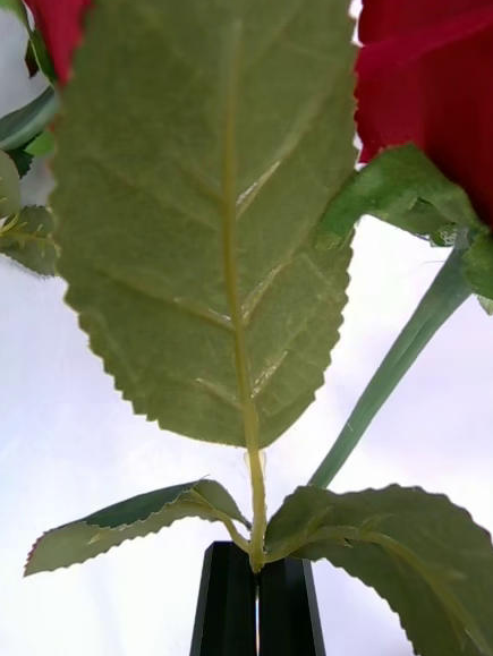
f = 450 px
the point at (179, 622) distance from viewpoint:
0.21 metres
the point at (132, 579) depth from viewpoint:
0.21 metres
depth to the point at (396, 231):
0.18 metres
depth at the point at (436, 432):
0.18 metres
the point at (132, 579) / the point at (74, 368) distance:
0.11 metres
spatial distance the point at (57, 605) to the point at (48, 494):
0.06 metres
viewer distance to the point at (57, 605):
0.22 metres
